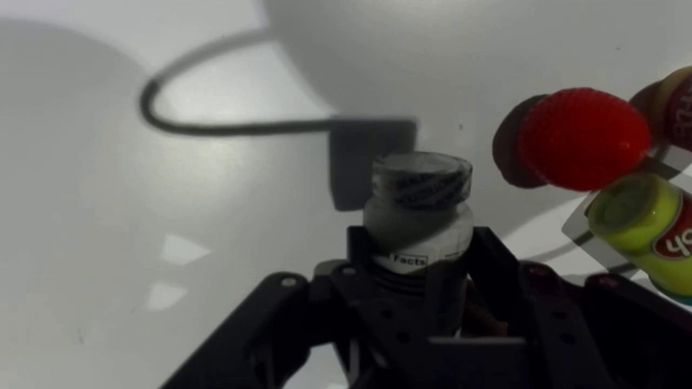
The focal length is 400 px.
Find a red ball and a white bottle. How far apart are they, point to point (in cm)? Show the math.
Red ball: pixel (585, 136), depth ≈ 14.9 cm
White bottle: pixel (417, 215), depth ≈ 14.4 cm
Gap in the image plane ≈ 7.1 cm
Depth gap = 14.9 - 14.4 = 0.5 cm
Distance = √(gap in the image plane² + depth gap²) = √(7.1² + 0.5²) = 7.1 cm
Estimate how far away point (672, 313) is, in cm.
10.4
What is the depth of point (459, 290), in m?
0.157
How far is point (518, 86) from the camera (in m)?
0.182
